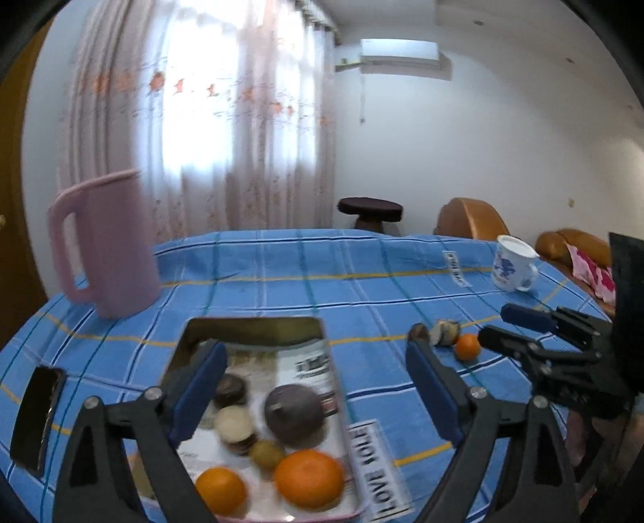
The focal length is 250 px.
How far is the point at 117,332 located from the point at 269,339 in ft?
0.751

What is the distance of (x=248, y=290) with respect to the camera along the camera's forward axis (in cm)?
38.3

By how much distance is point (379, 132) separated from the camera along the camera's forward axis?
85.75 inches

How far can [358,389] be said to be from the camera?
22.3 cm

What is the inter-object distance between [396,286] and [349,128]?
95.43 inches

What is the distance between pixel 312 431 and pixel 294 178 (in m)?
1.948

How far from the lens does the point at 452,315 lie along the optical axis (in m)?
0.334

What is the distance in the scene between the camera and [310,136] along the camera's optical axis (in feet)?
6.305

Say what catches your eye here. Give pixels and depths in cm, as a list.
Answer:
- dark round fruit [293,413]: 15.9 cm
- small tan fruit [266,455]: 13.7 cm
- big orange [309,478]: 11.5 cm
- tray [249,325]: 25.9 cm
- white cup [513,269]: 38.1 cm
- tiny orange [467,346]: 24.1 cm

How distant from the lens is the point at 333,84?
1930 millimetres

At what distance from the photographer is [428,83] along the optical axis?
5.680 ft

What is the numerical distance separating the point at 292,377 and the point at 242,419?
8.5 cm

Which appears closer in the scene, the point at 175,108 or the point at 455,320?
the point at 455,320

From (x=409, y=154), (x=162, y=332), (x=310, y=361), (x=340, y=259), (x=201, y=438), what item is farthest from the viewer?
(x=409, y=154)

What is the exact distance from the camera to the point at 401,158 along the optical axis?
2.215 meters

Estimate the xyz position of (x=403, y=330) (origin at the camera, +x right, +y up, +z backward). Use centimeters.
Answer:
(11.7, -7.3, -30.7)

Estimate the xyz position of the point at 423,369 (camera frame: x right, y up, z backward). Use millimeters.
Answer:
(46, -40, -93)

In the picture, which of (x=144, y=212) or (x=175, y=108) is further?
(x=175, y=108)
